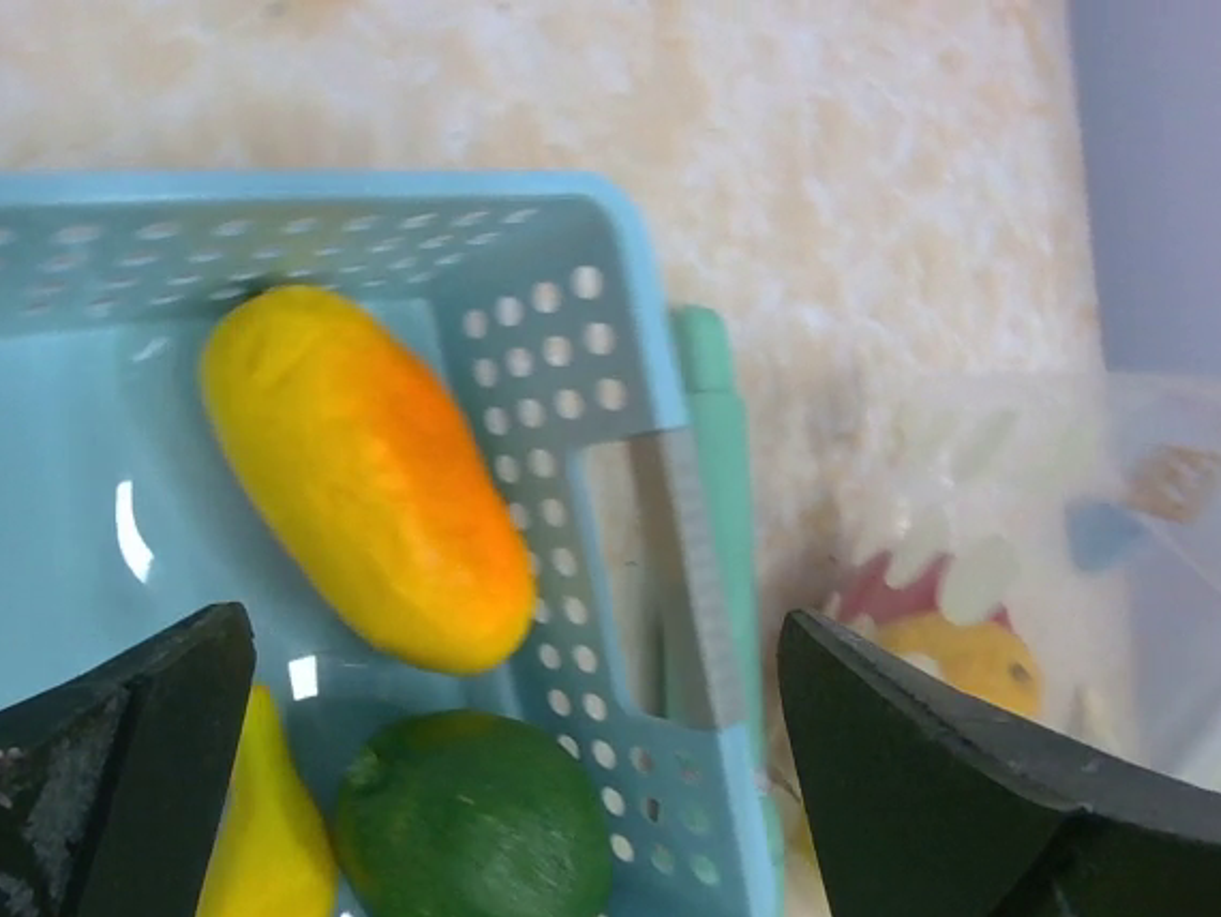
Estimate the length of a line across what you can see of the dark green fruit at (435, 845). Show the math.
True size ≈ 6.9 cm
Edges: (333, 845), (607, 845)
Size in the image = 607 - 333 = 274 px
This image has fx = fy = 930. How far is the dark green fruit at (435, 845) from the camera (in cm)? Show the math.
Distance from the camera = focal length * true size / size in the image = 930 * 6.9 / 274 = 23.4 cm
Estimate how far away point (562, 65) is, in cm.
33.2
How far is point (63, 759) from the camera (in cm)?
8.9
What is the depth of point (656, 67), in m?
0.360
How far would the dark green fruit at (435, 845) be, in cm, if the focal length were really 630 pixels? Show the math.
Distance from the camera = focal length * true size / size in the image = 630 * 6.9 / 274 = 15.9 cm
